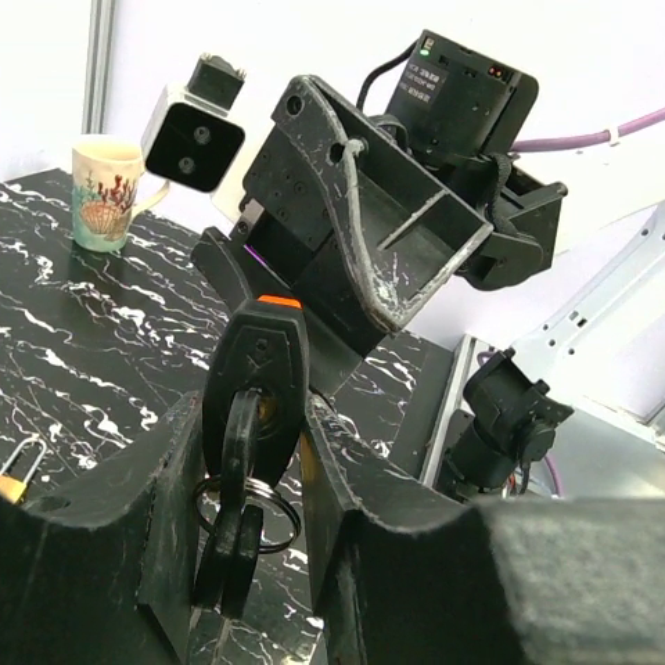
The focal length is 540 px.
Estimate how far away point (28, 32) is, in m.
0.77
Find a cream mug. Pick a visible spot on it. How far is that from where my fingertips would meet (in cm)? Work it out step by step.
Where the fingertips would meet: at (251, 407), depth ≈ 14.9 cm
Cream mug: at (107, 162), depth ≈ 67.7 cm
Forward = object depth - fingertip depth = 67.7 - 14.9 = 52.8 cm
Right of the fingertips ≈ -18.8 cm
Down from the fingertips ≈ -23.9 cm
Distance = √(forward² + right² + down²) = √(52.8² + (-18.8)² + (-23.9)²) = 60.9 cm
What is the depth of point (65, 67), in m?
0.86
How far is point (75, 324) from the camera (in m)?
0.62
